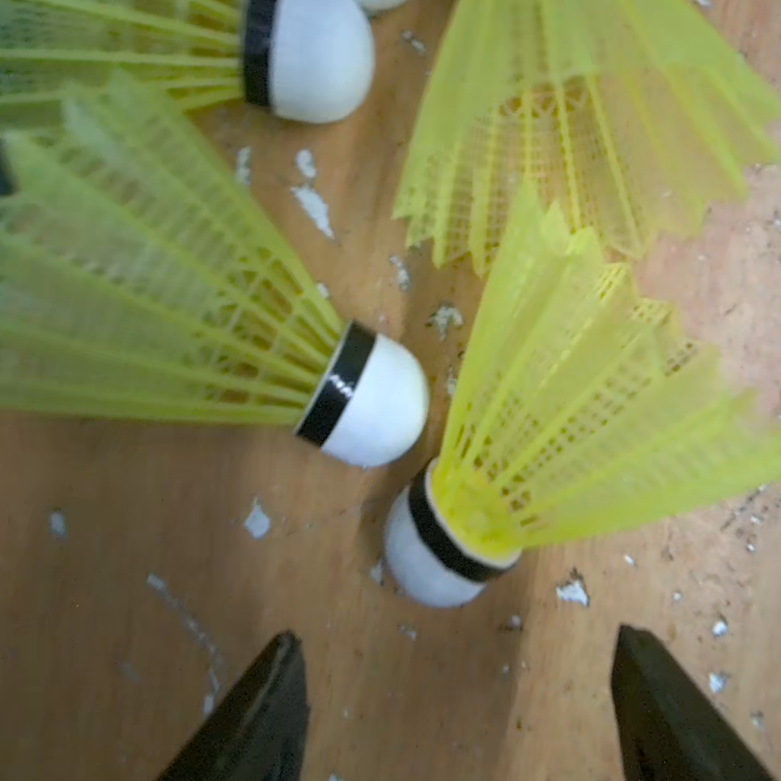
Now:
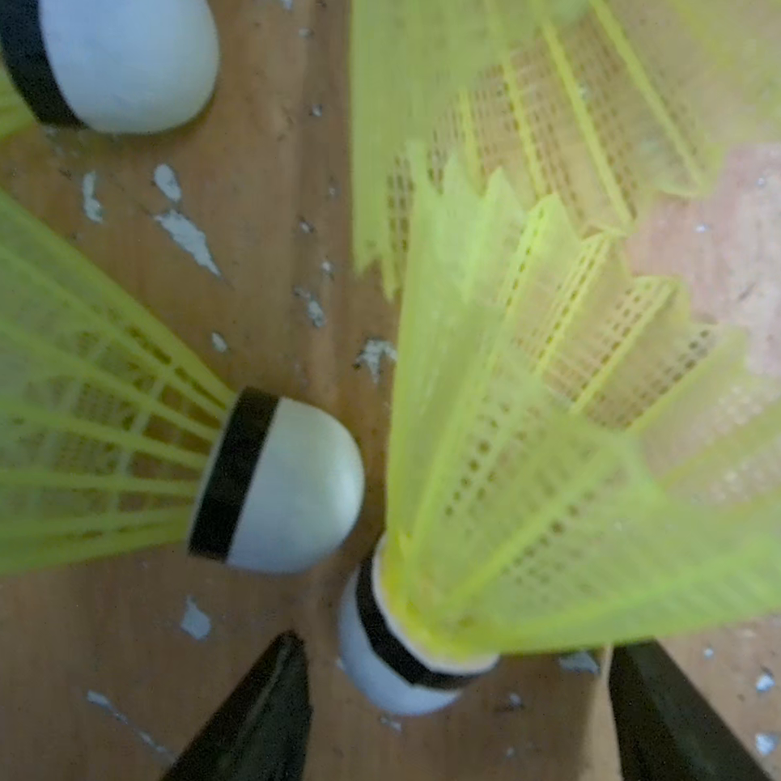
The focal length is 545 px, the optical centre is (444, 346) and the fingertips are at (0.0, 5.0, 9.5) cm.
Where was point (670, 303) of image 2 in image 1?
[666, 321]
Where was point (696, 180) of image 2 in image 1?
[688, 223]
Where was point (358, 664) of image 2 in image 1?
[402, 553]
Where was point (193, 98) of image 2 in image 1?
[352, 103]
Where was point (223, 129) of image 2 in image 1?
[355, 131]
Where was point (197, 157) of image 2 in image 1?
[332, 148]
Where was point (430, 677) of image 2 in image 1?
[462, 563]
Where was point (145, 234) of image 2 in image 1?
[281, 199]
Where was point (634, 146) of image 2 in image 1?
[648, 189]
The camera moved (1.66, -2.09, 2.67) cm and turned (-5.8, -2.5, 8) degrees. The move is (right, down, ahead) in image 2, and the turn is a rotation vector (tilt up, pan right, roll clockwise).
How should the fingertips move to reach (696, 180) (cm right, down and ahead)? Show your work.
In image 1: (688, 223)
Lens distortion: small
Without the rotation = (688, 223) rotated by (5.8, 2.5, -8) degrees = (701, 124)
Disparity in y = 124 − 180 = -56 px
Pixels from centre = 124 − 346 = -222 px
Depth = (focal length × move down − pixels from centre × move ahead) / disparity = (545 × (-2.09) − (-222) × 2.67) / (-56) = (-1139.05 − (-592.74)) / (-56) = -546.31 / (-56) = 9.8 cm
Right of the camera ≈ 4.5 cm
Down from the camera ≈ -2.8 cm
Offset = (right, down, depth) − fingertips = (4.5, -2.8, 9.8) − (0.0, 5.0, 9.5) = (4.5, -7.8, 0.3) cm
Would closing now pinch that exact spot? no
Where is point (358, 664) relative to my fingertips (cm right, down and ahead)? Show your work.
In image 1: (402, 553)
Lens distortion: small
Without the rotation = (402, 553) rotated by (5.8, 2.5, -8) degrees = (451, 494)
Disparity in y = 494 − 664 = -170 px
Pixels from centre = 494 − 346 = 148 px
Depth = (focal length × move down − pixels from centre × move ahead) / disparity = (545 × (-2.09) − 148 × 2.67) / (-170) = (-1139.05 − 395.16) / (-170) = -1534.21 / (-170) = 9.0 cm
Right of the camera ≈ -1.4 cm
Down from the camera ≈ 4.9 cm
Offset = (right, down, depth) − fingertips = (-1.4, 4.9, 9.0) − (0.0, 5.0, 9.5) = (-1.4, -0.1, -0.5) cm
Would closing now pinch that exact spot? yes
